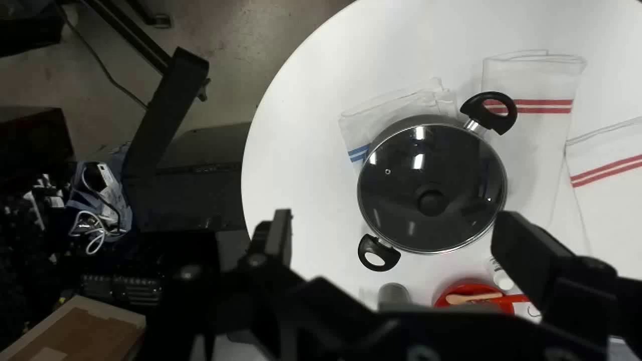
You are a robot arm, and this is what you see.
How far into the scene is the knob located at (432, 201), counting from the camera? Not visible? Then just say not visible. 59 cm
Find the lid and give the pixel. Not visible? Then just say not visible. (441, 160)
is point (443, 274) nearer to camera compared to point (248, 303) No
